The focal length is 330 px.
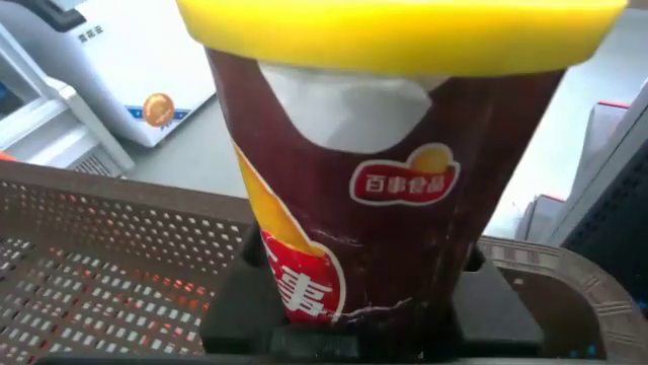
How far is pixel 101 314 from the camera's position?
0.833 feet

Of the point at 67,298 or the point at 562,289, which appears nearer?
the point at 562,289

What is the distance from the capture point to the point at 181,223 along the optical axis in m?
0.223

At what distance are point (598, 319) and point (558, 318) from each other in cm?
2.3

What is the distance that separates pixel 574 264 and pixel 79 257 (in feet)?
1.193

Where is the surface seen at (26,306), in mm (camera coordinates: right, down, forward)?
(-242, 97, 267)

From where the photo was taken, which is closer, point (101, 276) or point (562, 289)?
point (562, 289)

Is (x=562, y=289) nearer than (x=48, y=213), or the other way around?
(x=562, y=289)

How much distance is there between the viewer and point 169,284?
26.0cm

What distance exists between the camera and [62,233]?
0.290 m

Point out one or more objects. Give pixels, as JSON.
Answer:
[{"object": "can", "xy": [377, 203]}]

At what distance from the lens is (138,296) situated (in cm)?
25.8

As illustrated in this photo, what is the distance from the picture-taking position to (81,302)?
10.34 inches

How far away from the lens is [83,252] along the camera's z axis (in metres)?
0.291

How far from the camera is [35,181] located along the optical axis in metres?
0.252

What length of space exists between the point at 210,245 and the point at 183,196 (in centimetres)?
3.9

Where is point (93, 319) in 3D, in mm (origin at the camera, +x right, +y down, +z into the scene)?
(-177, 102, 252)

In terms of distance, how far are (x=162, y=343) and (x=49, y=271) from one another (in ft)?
0.454
